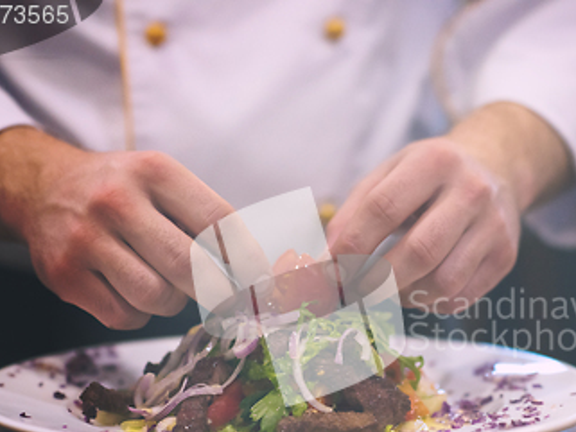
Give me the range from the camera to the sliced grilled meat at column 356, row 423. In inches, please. 18.1 in
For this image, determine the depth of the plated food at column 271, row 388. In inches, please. 19.0 in
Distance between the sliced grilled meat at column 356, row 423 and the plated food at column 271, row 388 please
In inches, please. 2.1 in
